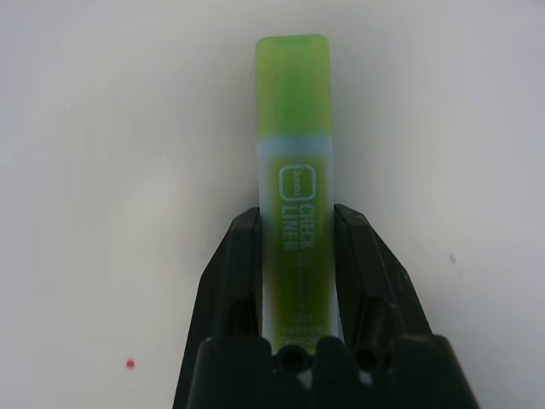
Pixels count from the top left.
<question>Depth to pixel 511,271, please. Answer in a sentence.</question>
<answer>Pixel 511,271 is at a depth of 12.7 cm.</answer>
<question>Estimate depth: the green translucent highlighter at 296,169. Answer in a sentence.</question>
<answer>The camera is separated from the green translucent highlighter at 296,169 by 10.4 cm.</answer>
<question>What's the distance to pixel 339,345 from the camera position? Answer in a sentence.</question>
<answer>Measured from the camera, pixel 339,345 is 6.2 cm away.</answer>
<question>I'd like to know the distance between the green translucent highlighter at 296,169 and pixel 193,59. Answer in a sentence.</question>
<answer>Taking depth into account, the green translucent highlighter at 296,169 and pixel 193,59 are 7.9 cm apart.</answer>
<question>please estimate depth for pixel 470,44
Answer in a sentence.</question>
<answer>Relative to the camera, pixel 470,44 sits at a depth of 12.8 cm.</answer>
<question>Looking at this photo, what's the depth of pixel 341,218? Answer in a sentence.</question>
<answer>Pixel 341,218 has a depth from the camera of 10.4 cm.</answer>
